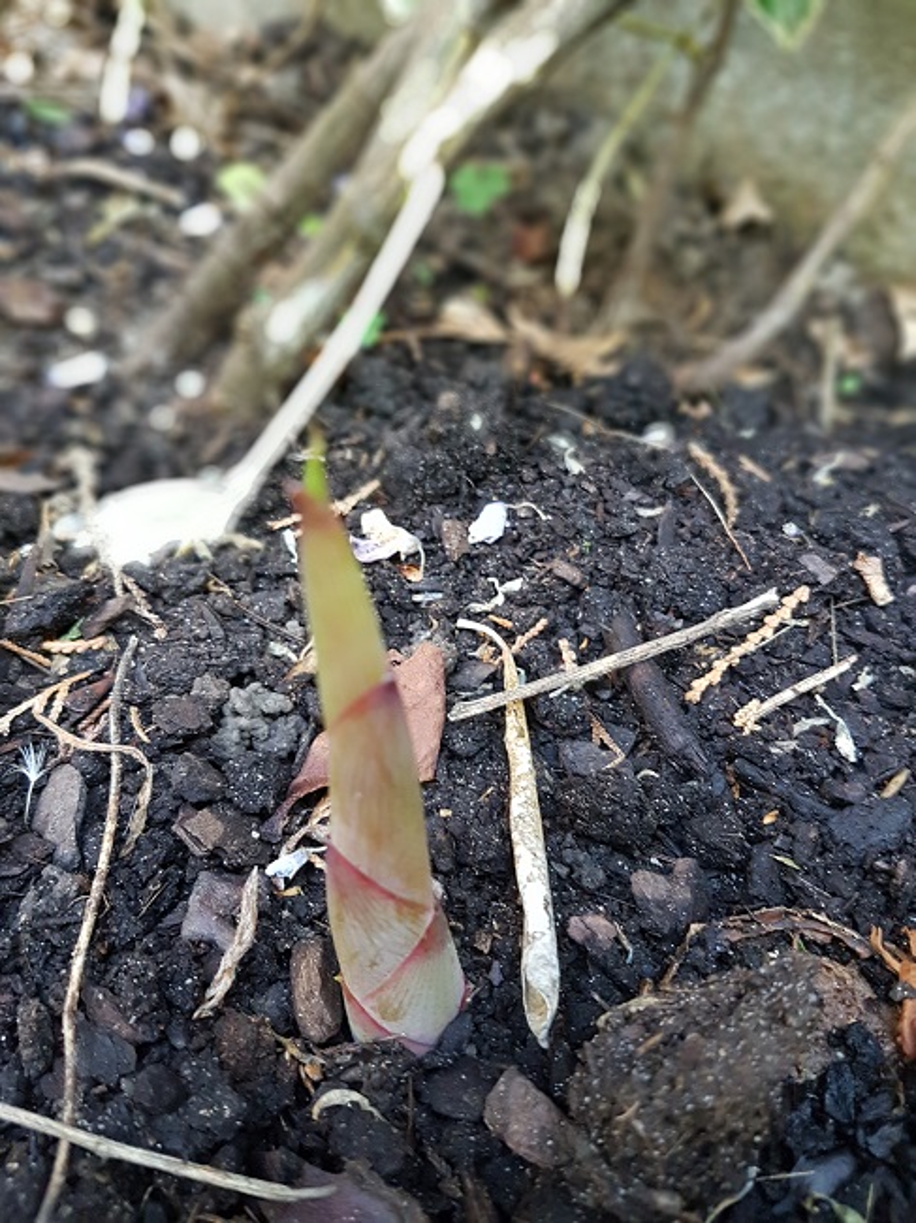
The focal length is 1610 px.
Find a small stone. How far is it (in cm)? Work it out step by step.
Pixel: (315, 990)
Endpoints: (309, 939), (322, 1043)
Size in pixels = sqrt((322 - 309)^2 + (1043 - 939)^2) = 105 px
Real size ≈ 2.2 cm
Distance = focal length * real size / size in pixels = 1610 * 2.2 / 105 = 33.7 cm
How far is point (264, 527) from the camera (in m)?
0.424
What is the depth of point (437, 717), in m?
0.371
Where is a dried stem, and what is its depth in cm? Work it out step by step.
Pixel: (273, 213)
Endpoints: (134, 371), (412, 25)
Size in pixels = sqrt((412 - 134)^2 + (371 - 25)^2) = 444 px
Real size ≈ 15.6 cm
Distance = focal length * real size / size in pixels = 1610 * 15.6 / 444 = 56.6 cm
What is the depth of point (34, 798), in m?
0.362
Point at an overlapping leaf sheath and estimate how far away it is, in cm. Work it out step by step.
Pixel: (373, 810)
Endpoints: (316, 460), (412, 1047)
Size in pixels = sqrt((412 - 316)^2 + (1047 - 460)^2) = 595 px
Real size ≈ 10.9 cm
Distance = focal length * real size / size in pixels = 1610 * 10.9 / 595 = 29.5 cm
